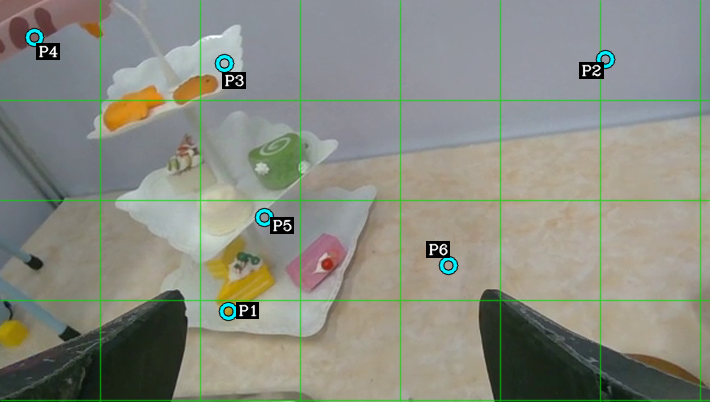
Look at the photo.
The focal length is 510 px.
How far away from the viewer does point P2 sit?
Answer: 66 centimetres.
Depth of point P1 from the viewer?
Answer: 59 centimetres.
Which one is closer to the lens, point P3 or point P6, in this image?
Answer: Point P3.
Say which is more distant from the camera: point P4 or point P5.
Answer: Point P5.
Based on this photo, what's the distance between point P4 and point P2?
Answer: 62 centimetres.
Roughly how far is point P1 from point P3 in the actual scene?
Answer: 28 centimetres.
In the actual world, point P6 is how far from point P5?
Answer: 28 centimetres.
